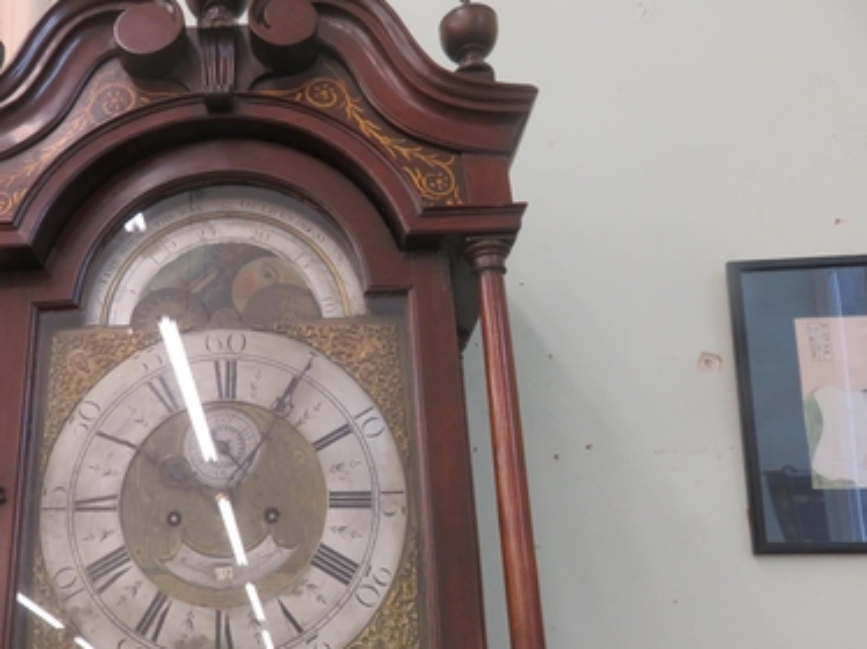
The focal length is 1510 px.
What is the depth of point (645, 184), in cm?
169.7
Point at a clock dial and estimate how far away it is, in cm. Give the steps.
Position in the image: (226, 513)
Endpoints: (73, 624), (374, 406)
Size in the image = √((374 − 73)² + (624 − 406)²) = 372 px
Real size ≈ 32.2 cm
Depth = focal length × real size / size in the image = 1510 × 32.2 / 372 = 130.7 cm
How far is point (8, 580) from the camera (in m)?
1.291
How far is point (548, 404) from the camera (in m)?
1.624
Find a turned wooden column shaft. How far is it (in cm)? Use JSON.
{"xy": [515, 501], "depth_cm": 125.4}
